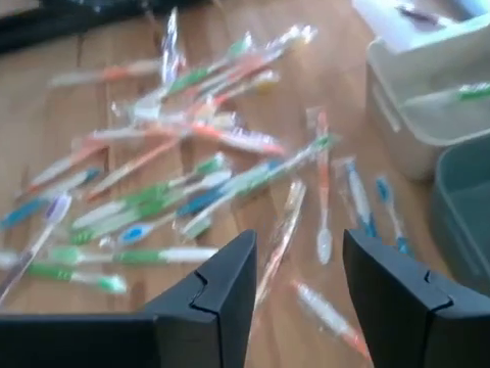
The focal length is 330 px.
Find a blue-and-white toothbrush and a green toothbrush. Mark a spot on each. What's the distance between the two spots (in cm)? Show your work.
Blue-and-white toothbrush: at (384, 188), depth ≈ 33.3 cm
Green toothbrush: at (211, 165), depth ≈ 36.1 cm
Gap in the image plane ≈ 18.0 cm
Depth gap = 36.1 - 33.3 = 2.8 cm
Straight-line distance = √(gap in the image plane² + depth gap²) = √(18.0² + 2.8²) = 18.2 cm
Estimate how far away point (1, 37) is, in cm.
51.4
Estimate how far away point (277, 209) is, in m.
0.34
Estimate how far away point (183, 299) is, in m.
0.06
